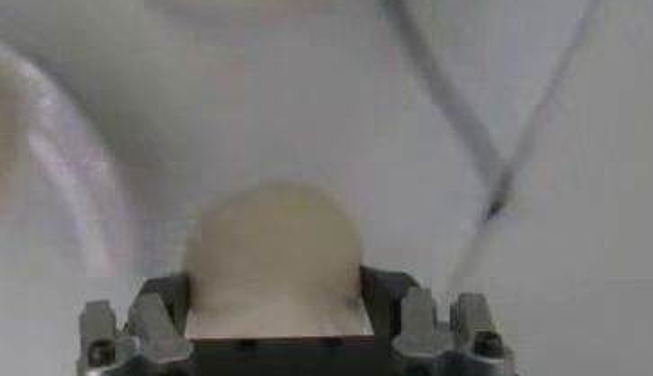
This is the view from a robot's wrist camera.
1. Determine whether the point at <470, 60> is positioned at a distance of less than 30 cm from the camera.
no
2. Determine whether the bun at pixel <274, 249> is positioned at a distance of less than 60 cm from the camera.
yes
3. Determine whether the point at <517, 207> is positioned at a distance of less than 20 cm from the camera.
no
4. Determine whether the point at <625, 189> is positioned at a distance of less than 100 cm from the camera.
yes
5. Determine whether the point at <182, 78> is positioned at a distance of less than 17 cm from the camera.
no
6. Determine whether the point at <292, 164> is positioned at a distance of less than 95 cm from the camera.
yes
